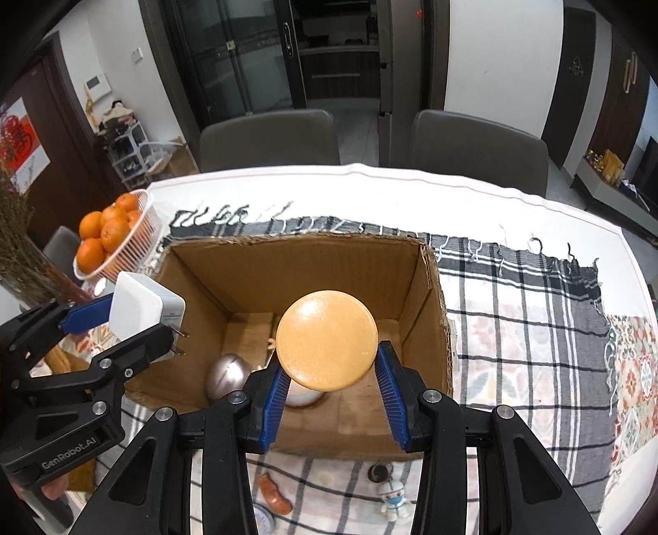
Input: Need depth of the checked cloth located at (x=514, y=329) from the camera. (in centimeters) A rough figure will do. Leave out the unit.
Output: 28
Input: width of the small jar located at (x=327, y=347) in centimeters? A rough figure will do. Leave out the unit.
Output: 4
Input: How far does the camera sit from the small figurine located at (x=393, y=496) in centimeters? A rough figure will do. Leave out the unit.
Output: 18
Input: Please compute the straight-line distance between the small figurine located at (x=393, y=496) and the silver mouse located at (x=227, y=375). (in centimeters) A rough figure will do. Leave out the unit.
Output: 22
